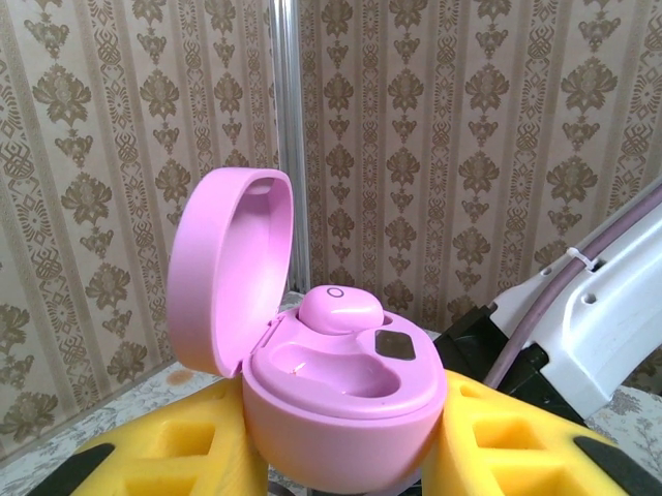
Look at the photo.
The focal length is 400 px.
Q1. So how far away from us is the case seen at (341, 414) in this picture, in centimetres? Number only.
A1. 6.1

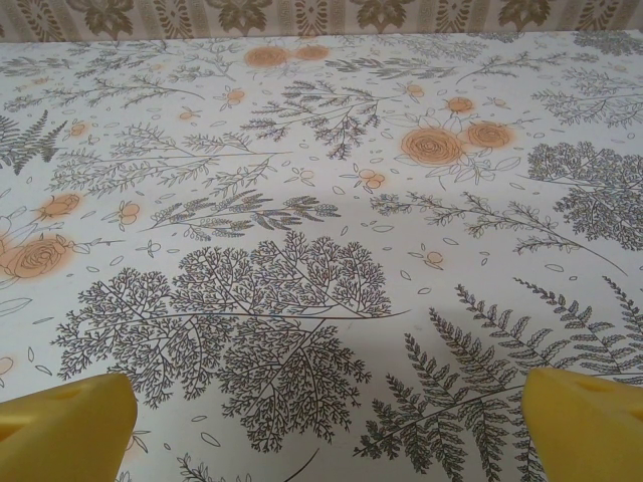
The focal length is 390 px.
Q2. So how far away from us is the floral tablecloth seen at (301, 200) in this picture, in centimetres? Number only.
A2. 23.2

